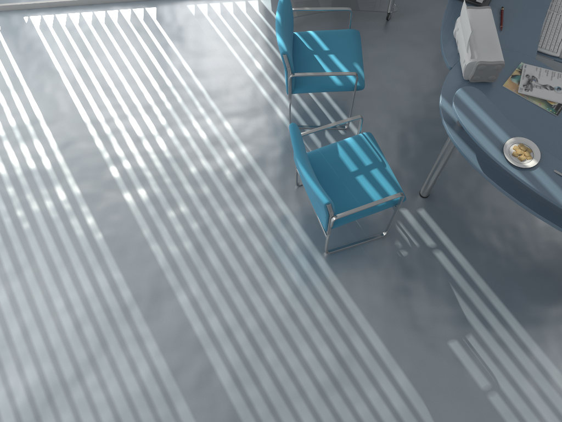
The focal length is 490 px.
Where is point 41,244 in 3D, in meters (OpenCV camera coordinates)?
(-1.47, 0.20, 2.98)

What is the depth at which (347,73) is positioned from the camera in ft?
9.21

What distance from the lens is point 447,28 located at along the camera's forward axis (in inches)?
105

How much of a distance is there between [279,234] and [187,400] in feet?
3.49

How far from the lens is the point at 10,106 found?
11.2 ft

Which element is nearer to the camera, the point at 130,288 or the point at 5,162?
the point at 130,288

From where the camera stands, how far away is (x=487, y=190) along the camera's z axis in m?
3.08

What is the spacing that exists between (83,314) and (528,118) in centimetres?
260

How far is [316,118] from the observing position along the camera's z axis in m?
3.34

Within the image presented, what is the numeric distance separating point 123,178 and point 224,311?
3.68 feet

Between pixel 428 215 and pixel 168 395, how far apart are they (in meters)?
1.84

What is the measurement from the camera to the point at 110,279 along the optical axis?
2875 millimetres

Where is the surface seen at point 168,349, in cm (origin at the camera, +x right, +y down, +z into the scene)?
(-62, 77, 270)

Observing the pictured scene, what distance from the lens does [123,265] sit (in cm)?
291

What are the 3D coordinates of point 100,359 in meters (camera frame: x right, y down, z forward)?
(-0.99, 0.82, 2.68)

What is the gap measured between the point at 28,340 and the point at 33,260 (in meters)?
0.48

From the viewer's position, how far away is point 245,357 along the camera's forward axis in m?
2.67

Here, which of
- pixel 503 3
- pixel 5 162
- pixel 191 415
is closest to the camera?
pixel 191 415

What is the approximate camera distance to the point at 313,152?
9.07 feet

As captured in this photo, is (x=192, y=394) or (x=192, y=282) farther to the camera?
(x=192, y=282)

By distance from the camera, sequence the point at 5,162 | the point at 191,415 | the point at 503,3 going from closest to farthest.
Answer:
the point at 191,415, the point at 503,3, the point at 5,162

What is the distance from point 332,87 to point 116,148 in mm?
1488
